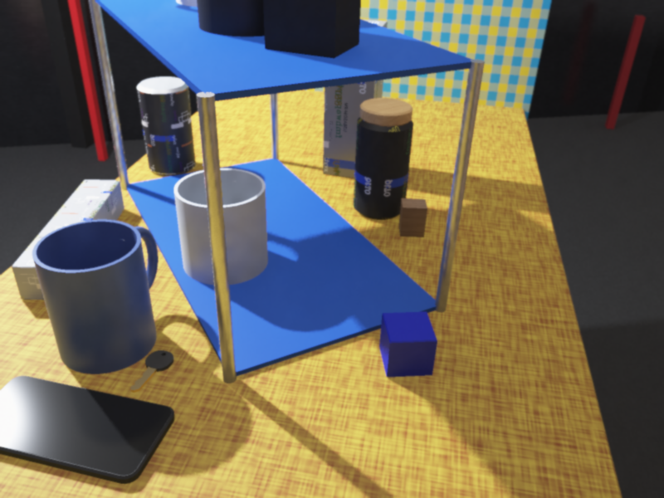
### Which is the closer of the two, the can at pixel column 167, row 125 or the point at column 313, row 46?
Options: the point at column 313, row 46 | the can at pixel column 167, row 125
the point at column 313, row 46

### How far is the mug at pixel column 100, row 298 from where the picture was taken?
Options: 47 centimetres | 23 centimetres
47 centimetres

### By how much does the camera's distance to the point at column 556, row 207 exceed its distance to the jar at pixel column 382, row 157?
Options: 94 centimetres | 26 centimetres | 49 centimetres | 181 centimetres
181 centimetres

